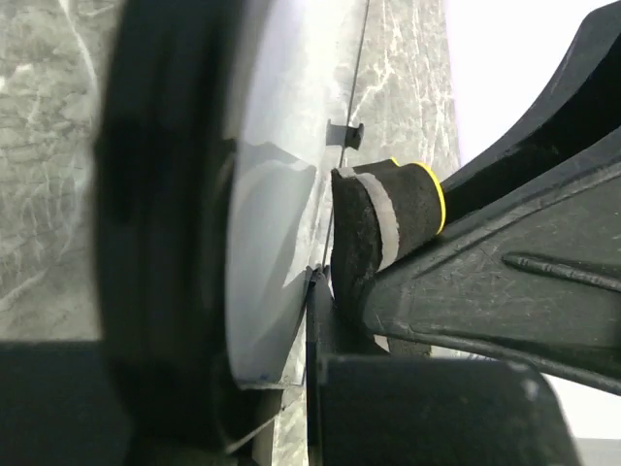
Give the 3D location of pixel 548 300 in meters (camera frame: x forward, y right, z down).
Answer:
(0.086, 0.055, 0.015)

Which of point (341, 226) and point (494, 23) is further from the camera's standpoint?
point (494, 23)

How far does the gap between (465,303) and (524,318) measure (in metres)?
0.02

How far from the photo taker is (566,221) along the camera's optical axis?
3.20 inches

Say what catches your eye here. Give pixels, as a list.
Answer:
- board (276, 214)

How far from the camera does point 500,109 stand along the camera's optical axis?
69.5 cm

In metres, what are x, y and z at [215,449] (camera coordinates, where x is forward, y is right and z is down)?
(0.047, -0.012, 0.027)

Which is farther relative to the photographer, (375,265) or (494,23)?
(494,23)

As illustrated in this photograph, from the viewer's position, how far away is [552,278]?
3.33 inches

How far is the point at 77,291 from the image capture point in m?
0.21

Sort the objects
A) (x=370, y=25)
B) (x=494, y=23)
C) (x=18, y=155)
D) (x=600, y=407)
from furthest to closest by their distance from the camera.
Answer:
(x=600, y=407), (x=494, y=23), (x=370, y=25), (x=18, y=155)

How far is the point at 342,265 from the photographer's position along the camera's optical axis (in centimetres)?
9.2

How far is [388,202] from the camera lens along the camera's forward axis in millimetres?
77

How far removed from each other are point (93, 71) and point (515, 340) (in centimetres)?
24.7

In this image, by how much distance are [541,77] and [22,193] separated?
0.75 m

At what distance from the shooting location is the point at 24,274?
191 mm

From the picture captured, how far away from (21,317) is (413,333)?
0.20 metres

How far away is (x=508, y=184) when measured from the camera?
4.36 inches
